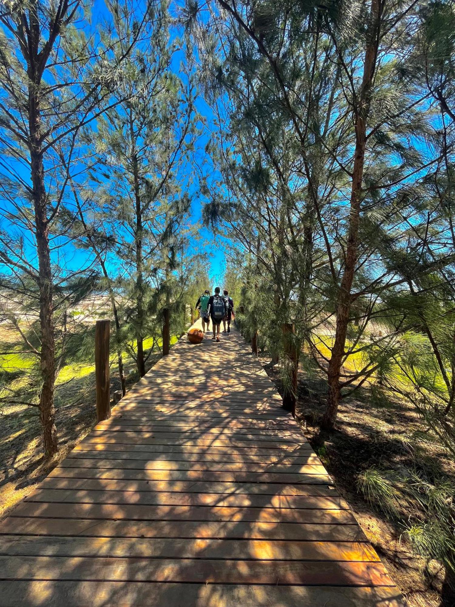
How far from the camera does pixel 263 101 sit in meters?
2.88

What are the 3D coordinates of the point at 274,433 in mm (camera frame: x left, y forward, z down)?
(-463, 2564, 1284)

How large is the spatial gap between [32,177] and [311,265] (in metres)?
3.35

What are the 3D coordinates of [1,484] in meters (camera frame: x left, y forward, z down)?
(3.01, 3.46, 2.42)

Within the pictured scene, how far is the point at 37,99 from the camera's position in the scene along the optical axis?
2918mm

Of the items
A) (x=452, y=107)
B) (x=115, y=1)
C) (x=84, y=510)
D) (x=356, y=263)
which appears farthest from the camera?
(x=115, y=1)

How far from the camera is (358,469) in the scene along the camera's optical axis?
276 cm

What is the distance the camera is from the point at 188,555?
130 centimetres

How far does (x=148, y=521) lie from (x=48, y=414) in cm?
268

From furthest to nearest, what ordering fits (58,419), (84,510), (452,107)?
(58,419), (452,107), (84,510)

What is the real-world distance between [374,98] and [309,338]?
2.23 metres

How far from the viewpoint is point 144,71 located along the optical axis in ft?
12.4

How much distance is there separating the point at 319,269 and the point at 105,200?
3812 mm

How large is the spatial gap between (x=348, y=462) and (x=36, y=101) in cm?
533

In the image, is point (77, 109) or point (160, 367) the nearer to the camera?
point (77, 109)

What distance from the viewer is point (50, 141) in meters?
3.08

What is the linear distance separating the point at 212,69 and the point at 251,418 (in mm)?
4288

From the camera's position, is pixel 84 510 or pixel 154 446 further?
pixel 154 446

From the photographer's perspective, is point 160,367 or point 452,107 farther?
point 160,367

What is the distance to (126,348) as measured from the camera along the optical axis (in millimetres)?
4918

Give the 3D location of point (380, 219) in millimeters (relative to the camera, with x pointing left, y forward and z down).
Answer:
(-1207, 2049, -664)

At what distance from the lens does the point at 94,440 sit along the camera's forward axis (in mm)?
2332

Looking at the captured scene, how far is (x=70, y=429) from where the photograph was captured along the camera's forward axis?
4926 millimetres
